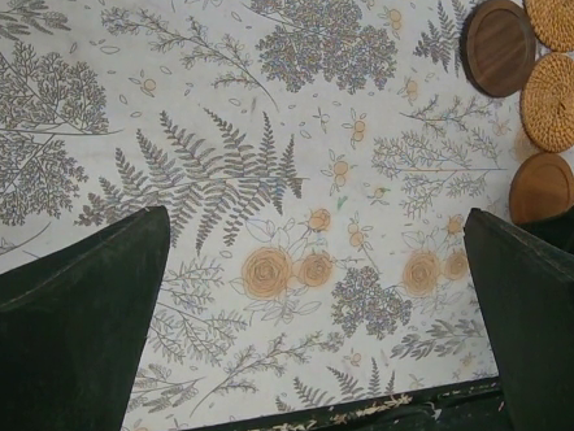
[request] The wood coaster near (x=501, y=47) stays where it is. Does the dark brown coaster near (x=542, y=194) need to move up or down in the image to get there?
[reply] Up.
[request] Would the fingertips go beyond being level with the wood coaster near (x=501, y=47) if the gripper moved 40 cm the way it points? (yes/no)
[reply] Yes.
[request] The gripper should back off from the wood coaster near (x=501, y=47); which way should it move sideways?
[reply] Left.
[request] right or left: gripper position relative to the dark brown coaster near (x=542, y=194) in the photo?
[reply] Left.
